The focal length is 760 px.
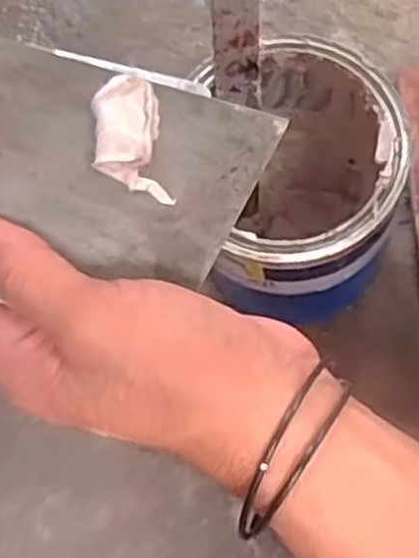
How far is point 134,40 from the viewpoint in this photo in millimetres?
739

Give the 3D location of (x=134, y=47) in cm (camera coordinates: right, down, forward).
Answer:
(-7.4, -22.8, 73.9)

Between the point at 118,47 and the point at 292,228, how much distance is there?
26.0 cm

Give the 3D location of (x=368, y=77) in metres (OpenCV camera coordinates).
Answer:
(0.108, -0.137, 0.498)

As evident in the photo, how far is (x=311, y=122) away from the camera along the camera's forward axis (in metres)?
0.626

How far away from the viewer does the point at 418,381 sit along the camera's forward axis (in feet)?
2.092

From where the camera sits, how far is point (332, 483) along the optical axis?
0.252 m

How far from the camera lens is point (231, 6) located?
46.4cm

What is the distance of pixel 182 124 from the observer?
0.303 meters

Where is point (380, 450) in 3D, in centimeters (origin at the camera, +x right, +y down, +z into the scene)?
(5.8, 5.7, 26.4)

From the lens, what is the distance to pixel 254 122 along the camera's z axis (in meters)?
0.309

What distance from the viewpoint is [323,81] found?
56.6 cm

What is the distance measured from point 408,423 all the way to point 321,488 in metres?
0.397

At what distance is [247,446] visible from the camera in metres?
0.255
